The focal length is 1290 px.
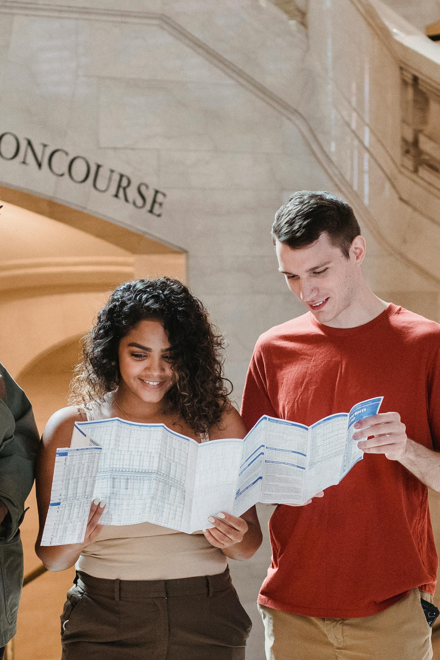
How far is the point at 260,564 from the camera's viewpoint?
7.54 m

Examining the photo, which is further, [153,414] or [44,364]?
[44,364]

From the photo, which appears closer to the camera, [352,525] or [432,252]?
[352,525]

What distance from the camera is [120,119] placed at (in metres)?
7.16

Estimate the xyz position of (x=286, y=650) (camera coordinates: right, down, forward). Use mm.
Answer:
(165, 797, 3161)

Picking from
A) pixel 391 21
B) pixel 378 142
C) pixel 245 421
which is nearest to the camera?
pixel 245 421

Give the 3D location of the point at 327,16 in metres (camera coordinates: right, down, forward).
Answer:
(0.66, -1.91, 8.13)

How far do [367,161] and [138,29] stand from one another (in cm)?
189

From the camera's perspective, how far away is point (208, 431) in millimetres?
3024

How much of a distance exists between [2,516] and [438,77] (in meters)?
6.55

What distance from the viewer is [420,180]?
28.7 feet

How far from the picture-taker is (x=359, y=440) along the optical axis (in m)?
2.79

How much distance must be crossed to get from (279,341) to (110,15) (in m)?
4.26

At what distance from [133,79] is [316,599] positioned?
15.2ft

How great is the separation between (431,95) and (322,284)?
6168mm

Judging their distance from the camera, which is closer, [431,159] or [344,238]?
[344,238]

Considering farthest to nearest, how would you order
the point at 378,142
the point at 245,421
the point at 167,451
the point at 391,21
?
the point at 391,21
the point at 378,142
the point at 245,421
the point at 167,451

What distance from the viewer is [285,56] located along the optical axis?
7.78 metres

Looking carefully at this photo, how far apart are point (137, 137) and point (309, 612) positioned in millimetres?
4522

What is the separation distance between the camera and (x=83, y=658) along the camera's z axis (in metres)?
2.90

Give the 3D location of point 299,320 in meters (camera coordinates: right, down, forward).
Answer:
(0.21, -0.02, 3.37)

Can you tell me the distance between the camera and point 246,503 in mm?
2852

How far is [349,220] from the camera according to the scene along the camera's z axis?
3110 millimetres
